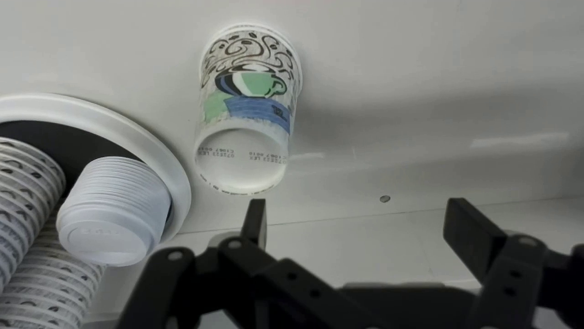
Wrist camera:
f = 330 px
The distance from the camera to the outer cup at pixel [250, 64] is 23.6 centimetres.
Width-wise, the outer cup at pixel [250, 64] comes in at 6.2 centimetres.
